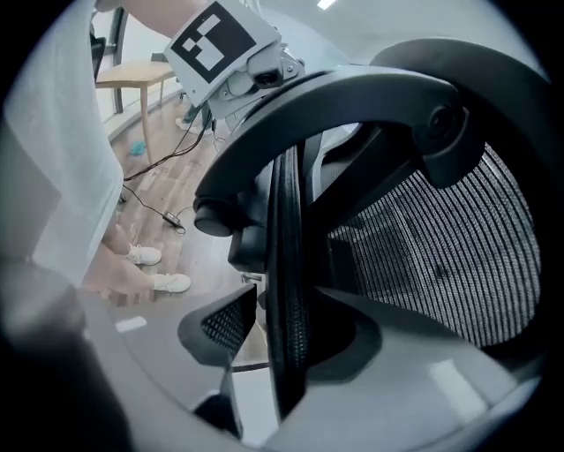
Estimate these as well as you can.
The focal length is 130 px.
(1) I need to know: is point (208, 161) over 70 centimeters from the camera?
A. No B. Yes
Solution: B. Yes
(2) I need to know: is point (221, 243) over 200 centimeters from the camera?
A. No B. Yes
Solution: A. No
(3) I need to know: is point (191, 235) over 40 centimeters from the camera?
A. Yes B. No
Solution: A. Yes
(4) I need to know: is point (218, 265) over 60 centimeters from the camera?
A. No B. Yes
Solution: B. Yes
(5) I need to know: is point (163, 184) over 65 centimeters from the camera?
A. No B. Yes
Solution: B. Yes
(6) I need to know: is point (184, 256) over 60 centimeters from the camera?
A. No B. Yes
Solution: B. Yes
